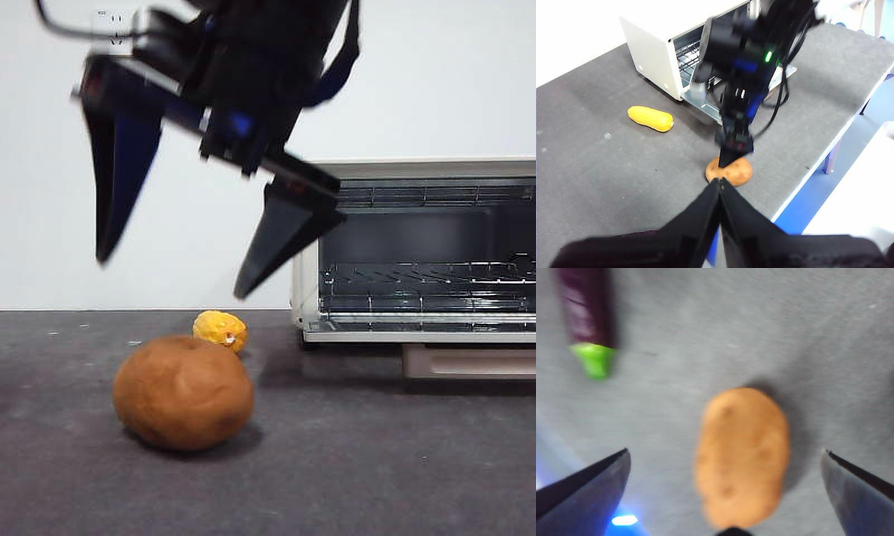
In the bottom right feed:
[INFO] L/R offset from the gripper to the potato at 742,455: Right 0.6 cm.
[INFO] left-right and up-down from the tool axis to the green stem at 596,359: Left 11.4 cm and up 2.1 cm.
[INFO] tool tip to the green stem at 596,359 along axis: 12.7 cm.
